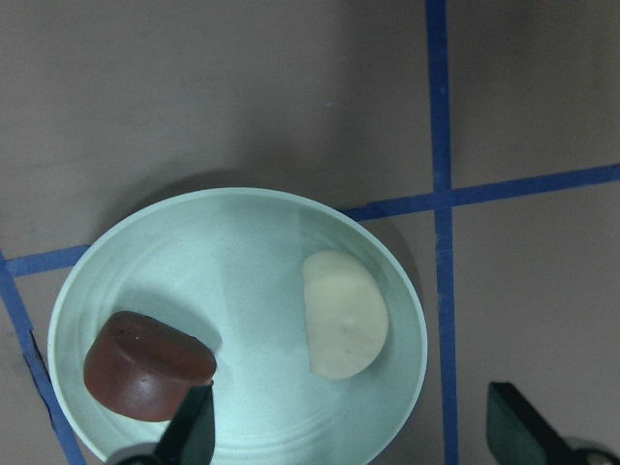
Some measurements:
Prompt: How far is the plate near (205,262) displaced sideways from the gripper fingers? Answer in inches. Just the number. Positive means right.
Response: -2.8

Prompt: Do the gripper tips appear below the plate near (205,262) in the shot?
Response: yes

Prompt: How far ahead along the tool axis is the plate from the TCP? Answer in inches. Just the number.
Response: 3.4

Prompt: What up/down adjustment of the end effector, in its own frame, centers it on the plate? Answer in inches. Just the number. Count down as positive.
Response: -1.3

